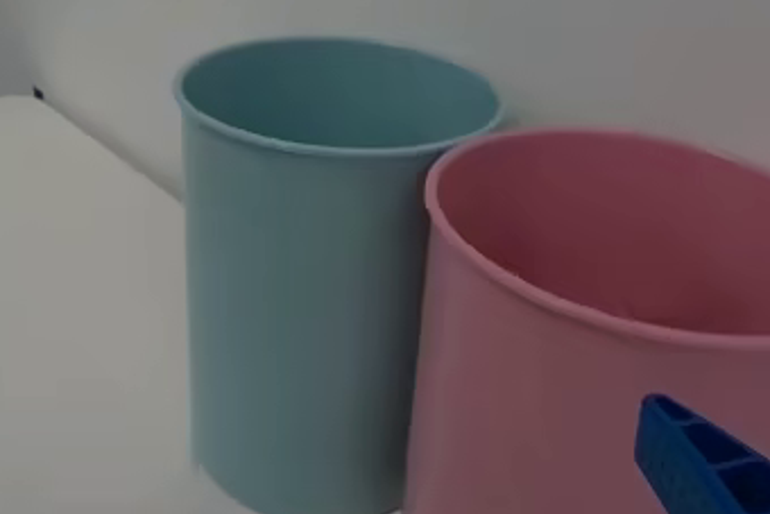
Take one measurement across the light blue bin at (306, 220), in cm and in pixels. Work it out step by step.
True span ≈ 26.6 cm
Edges: (234, 497), (354, 39)
Apparent span = √((354 - 234)² + (497 - 39)²) = 473 px
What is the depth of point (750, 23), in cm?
37.6
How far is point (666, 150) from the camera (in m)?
0.403
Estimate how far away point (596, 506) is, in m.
0.304
